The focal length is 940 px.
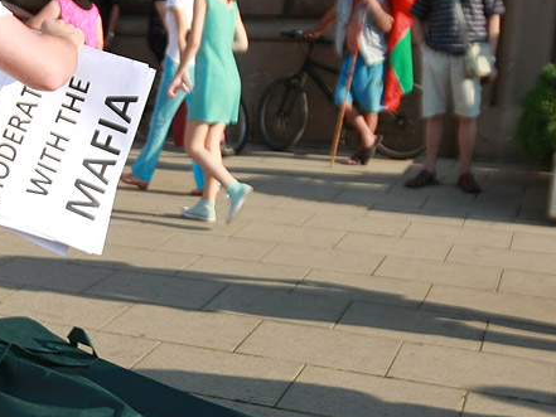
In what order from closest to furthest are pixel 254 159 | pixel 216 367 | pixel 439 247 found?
pixel 216 367 → pixel 439 247 → pixel 254 159

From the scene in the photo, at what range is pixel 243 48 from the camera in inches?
274

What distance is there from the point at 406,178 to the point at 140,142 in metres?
3.07

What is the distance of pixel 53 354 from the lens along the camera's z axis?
357 centimetres

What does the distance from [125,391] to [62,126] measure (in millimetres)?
1493

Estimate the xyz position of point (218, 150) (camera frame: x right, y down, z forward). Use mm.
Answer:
(-421, -409, 6658)

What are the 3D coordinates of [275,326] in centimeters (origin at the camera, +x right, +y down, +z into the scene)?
(-2, 58, 460)

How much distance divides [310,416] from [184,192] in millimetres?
4216

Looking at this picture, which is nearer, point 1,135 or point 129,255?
point 1,135

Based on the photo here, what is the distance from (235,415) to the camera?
3.34 metres

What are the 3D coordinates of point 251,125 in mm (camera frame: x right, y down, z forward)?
(-281, -859, 9798)

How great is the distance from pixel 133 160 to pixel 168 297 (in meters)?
4.01

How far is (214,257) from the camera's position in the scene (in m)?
5.80

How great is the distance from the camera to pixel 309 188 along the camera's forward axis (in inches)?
314

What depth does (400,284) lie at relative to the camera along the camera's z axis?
5.42 metres

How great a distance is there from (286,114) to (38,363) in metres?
6.37

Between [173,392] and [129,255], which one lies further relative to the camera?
[129,255]

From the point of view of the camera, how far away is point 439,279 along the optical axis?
555 centimetres

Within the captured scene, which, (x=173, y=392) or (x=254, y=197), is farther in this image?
(x=254, y=197)

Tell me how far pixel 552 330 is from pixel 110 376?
91.1 inches

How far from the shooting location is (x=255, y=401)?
3.72 metres

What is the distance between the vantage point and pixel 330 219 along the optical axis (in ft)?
22.8

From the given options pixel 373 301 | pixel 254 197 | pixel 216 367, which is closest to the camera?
pixel 216 367
